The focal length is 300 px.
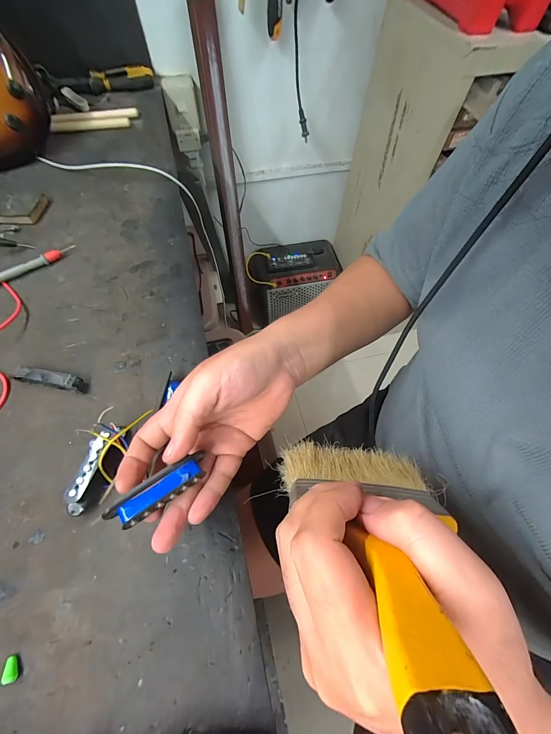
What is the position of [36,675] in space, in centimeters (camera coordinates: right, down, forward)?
(-17.1, 22.1, 21.5)

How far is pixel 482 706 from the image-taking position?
80 millimetres

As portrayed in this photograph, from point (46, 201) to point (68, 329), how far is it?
0.246 meters

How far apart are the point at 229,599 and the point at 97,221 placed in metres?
0.507

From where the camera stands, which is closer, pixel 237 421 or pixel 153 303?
pixel 237 421

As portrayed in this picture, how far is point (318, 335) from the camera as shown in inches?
12.10

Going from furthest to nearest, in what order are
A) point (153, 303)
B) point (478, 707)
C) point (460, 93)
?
point (460, 93), point (153, 303), point (478, 707)

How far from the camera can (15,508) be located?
0.264m

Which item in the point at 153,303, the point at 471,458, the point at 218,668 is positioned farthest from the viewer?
the point at 153,303

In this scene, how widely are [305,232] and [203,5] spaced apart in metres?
0.663

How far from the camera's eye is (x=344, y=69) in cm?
77.8

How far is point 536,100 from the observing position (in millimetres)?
191

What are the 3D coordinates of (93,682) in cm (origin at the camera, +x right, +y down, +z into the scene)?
(-13.0, 22.5, 21.4)

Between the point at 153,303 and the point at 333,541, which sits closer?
the point at 333,541

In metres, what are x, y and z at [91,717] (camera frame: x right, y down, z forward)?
(-0.126, 0.241, 0.206)

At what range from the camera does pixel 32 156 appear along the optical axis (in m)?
0.497

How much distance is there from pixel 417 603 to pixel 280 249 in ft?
3.746

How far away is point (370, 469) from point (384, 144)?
851mm

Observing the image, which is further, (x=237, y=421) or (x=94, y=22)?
(x=94, y=22)

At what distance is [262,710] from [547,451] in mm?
271

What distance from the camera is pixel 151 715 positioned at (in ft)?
0.679

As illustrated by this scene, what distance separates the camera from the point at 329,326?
319 millimetres

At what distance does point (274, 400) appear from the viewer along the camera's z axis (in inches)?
10.68
